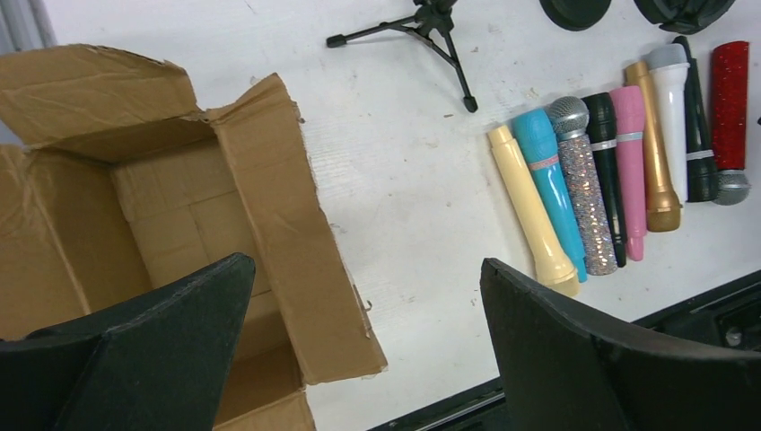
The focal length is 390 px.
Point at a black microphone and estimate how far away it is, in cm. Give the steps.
Position in the image: (600, 129)
Opposite edges: (597, 94), (622, 267)
Apparent span = √((622 - 597)² + (267 - 94)²) = 175 px
Physical span ≈ 23.3 cm
Distance = focal length · physical span / apparent span = 390 · 23.3 / 175 = 51.9 cm
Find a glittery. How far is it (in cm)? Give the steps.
Position in the image: (574, 148)
Opposite edges: (572, 139), (602, 275)
Apparent span = √((602 - 572)² + (275 - 139)²) = 139 px
Physical span ≈ 18.3 cm
Distance = focal length · physical span / apparent span = 390 · 18.3 / 139 = 51.3 cm
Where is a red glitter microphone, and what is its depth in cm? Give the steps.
Position in the image: (730, 54)
Opposite edges: (730, 43), (732, 204)
Apparent span = √((732 - 730)² + (204 - 43)²) = 161 px
Physical span ≈ 22.8 cm
Distance = focal length · physical span / apparent span = 390 · 22.8 / 161 = 55.2 cm
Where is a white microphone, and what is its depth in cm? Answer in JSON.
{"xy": [667, 58], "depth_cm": 51.5}
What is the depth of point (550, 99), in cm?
51.6
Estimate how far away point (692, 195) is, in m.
0.547
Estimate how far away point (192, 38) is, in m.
0.413
